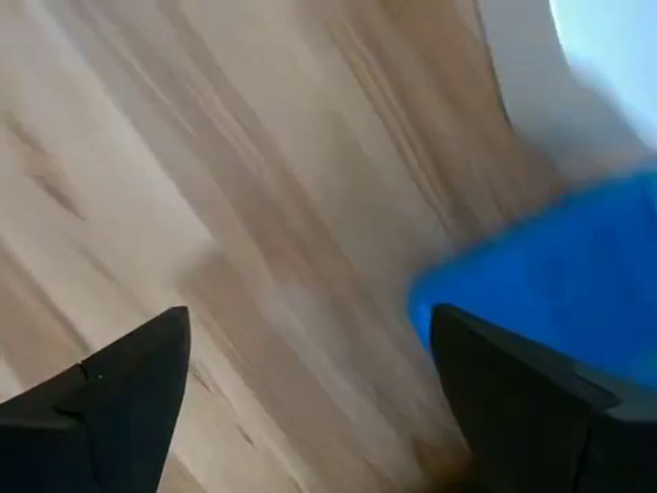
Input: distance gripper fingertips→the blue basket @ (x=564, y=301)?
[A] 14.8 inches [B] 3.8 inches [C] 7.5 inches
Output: [C] 7.5 inches
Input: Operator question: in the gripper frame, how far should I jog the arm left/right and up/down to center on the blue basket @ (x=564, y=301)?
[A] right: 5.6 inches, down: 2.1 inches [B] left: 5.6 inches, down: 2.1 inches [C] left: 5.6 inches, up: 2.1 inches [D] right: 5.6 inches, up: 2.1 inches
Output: [A] right: 5.6 inches, down: 2.1 inches
